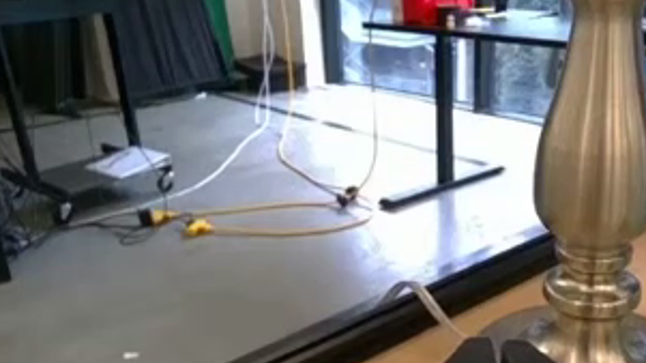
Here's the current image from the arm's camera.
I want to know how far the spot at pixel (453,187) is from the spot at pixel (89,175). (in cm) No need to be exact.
I'd say 169 cm.
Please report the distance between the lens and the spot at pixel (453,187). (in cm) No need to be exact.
Approximately 325 cm.
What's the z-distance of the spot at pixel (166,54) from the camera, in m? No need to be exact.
I'd say 4.54 m.
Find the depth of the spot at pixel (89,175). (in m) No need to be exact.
Maybe 3.40 m.
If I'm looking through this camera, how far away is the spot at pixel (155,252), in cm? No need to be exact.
Its depth is about 280 cm.
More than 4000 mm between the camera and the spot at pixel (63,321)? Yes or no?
No
